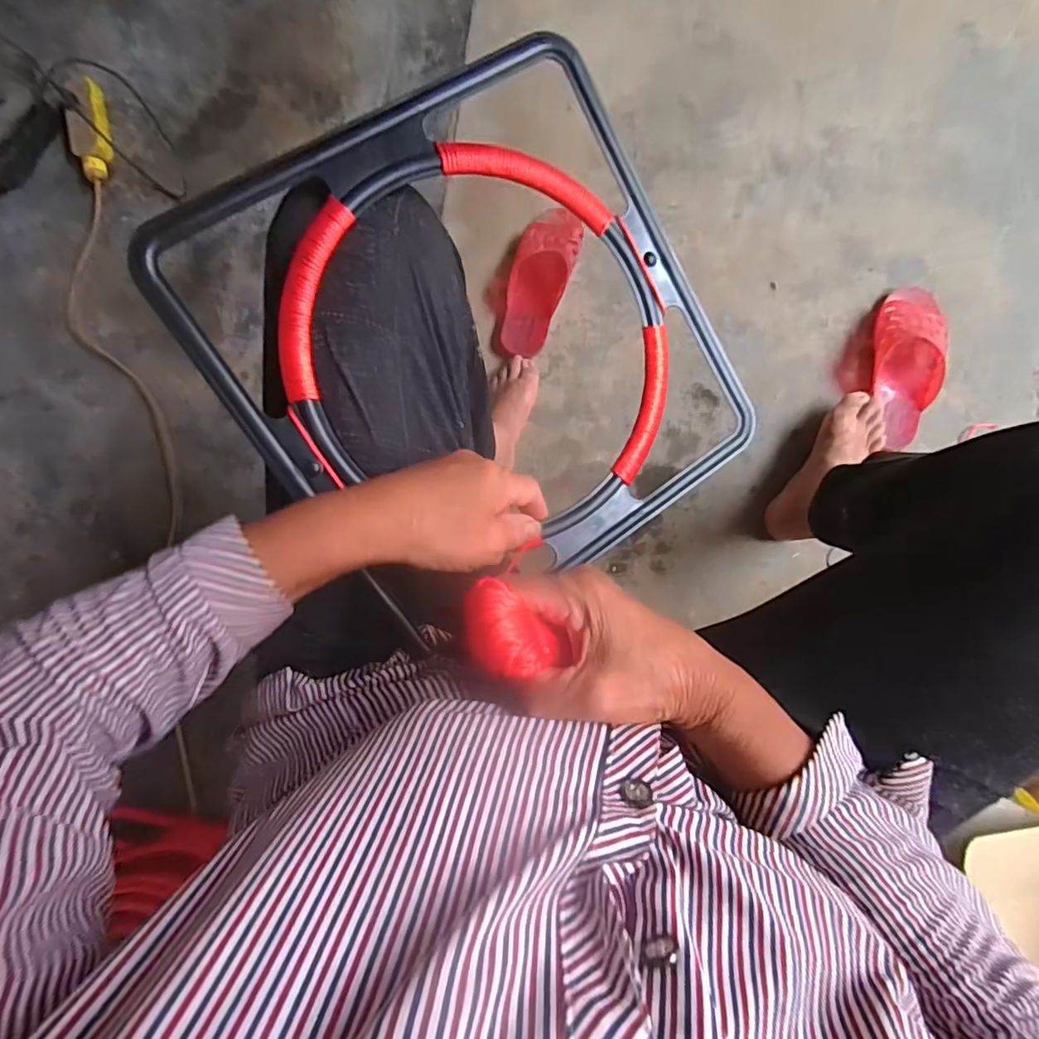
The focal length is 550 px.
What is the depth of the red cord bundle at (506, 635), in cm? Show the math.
Edges: (502, 579), (503, 680)
Real size ≈ 5.1 cm
Apparent size = √((503 − 502)² + (680 − 579)²) = 101 px
Distance from the camera = focal length × real size ÷ apparent size = 550 × 5.1 ÷ 101 = 27.8 cm
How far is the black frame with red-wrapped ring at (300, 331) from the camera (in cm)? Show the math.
Edges: (354, 120), (573, 566)
Real size ≈ 34.1 cm
Apparent size = √((573 − 354)² + (566 − 120)²) = 497 px
Distance from the camera = focal length × real size ÷ apparent size = 550 × 34.1 ÷ 497 = 37.7 cm
